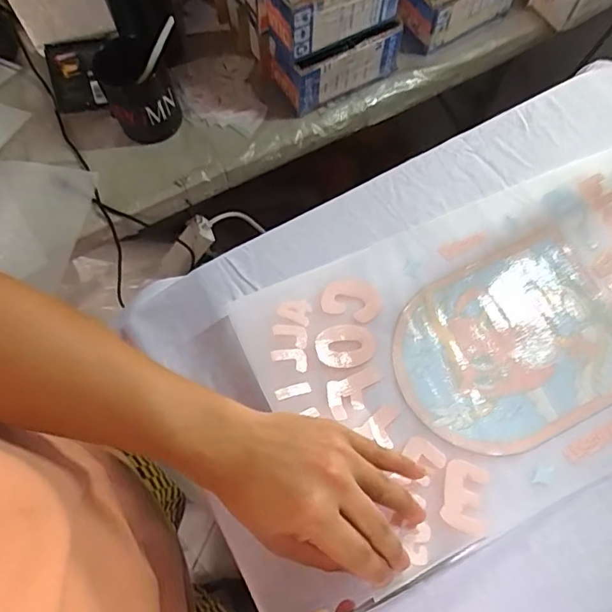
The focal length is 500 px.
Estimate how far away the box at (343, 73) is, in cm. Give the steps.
Edges: (270, 66), (398, 52)
Actual span ≈ 16.6 cm
Span in the image = √((398 − 270)² + (66 − 52)²) = 129 px
Depth = focal length × actual span ÷ span in the image = 500 × 16.6 ÷ 129 = 64.3 cm
